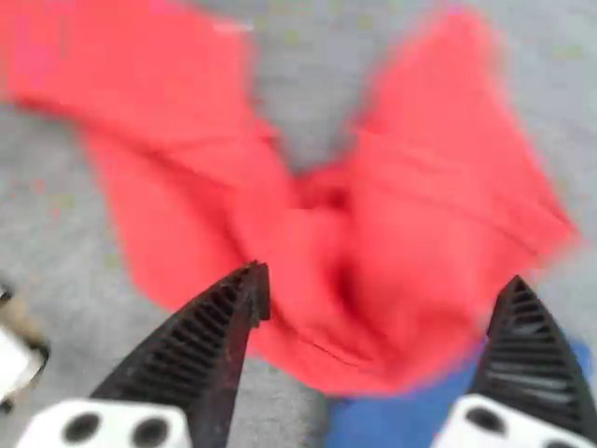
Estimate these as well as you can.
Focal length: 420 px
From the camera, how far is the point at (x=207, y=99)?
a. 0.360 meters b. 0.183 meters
b
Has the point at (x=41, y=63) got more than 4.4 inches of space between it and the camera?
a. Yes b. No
a
